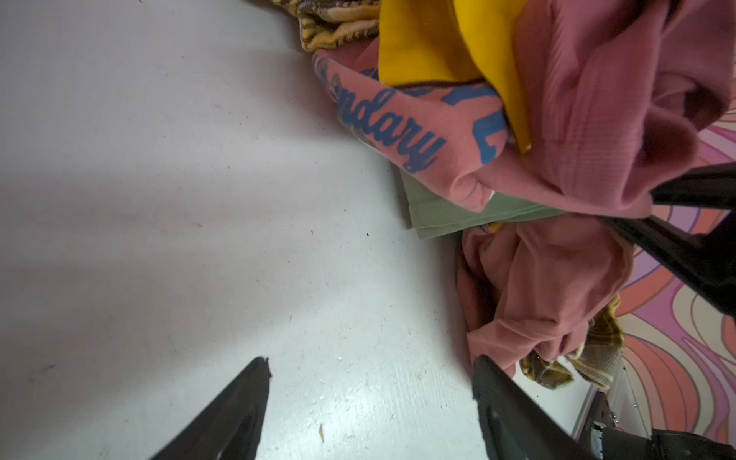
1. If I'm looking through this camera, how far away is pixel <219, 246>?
6.1 inches
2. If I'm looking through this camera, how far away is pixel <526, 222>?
7.1 inches
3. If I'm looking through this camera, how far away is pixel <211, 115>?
6.7 inches
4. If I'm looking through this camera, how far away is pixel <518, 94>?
4.7 inches
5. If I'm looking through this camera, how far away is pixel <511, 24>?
4.6 inches
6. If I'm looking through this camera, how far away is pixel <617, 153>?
3.9 inches
